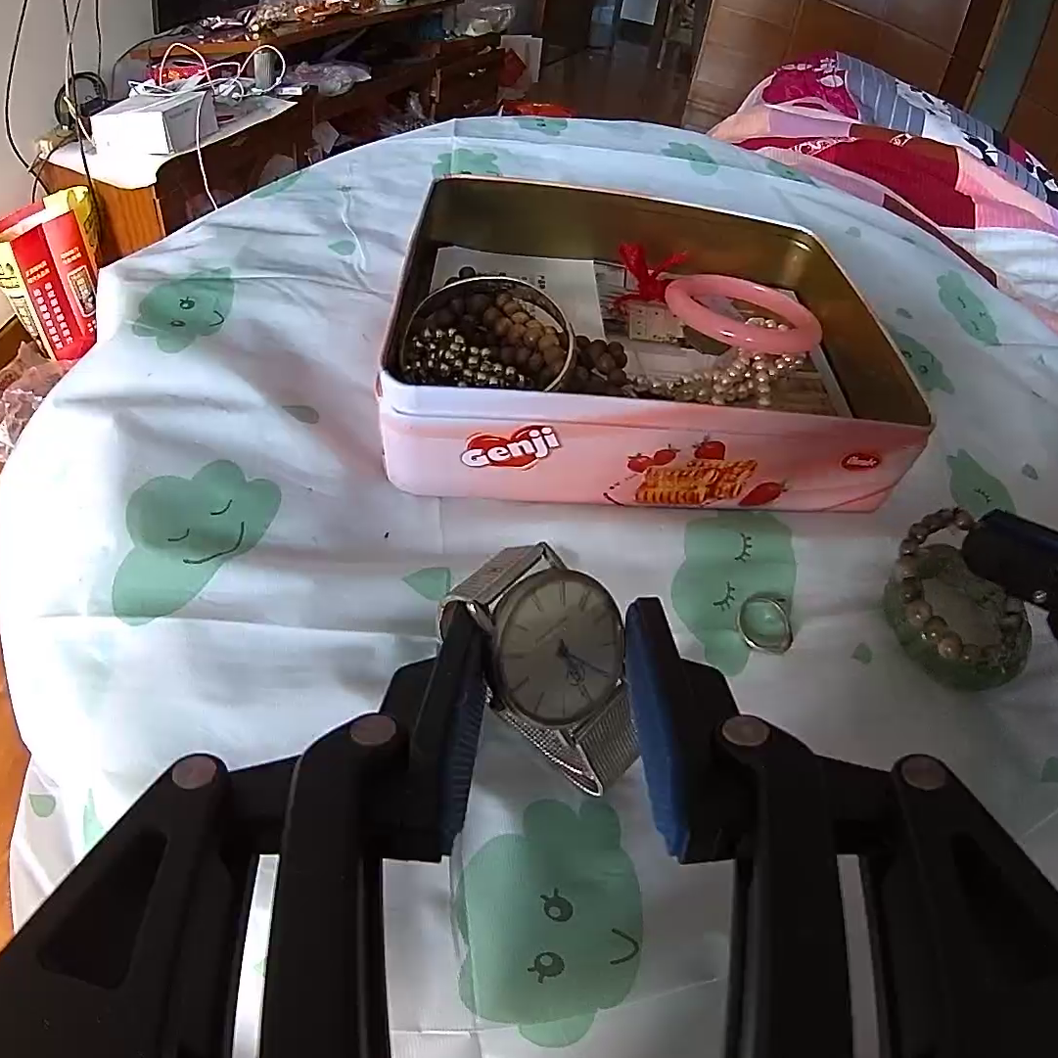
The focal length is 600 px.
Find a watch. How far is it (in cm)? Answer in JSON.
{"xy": [555, 626], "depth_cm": 10.9}
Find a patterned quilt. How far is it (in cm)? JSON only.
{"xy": [827, 97], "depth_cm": 105.4}
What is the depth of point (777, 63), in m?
2.354
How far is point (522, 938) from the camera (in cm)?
10.4
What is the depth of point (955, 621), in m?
0.165
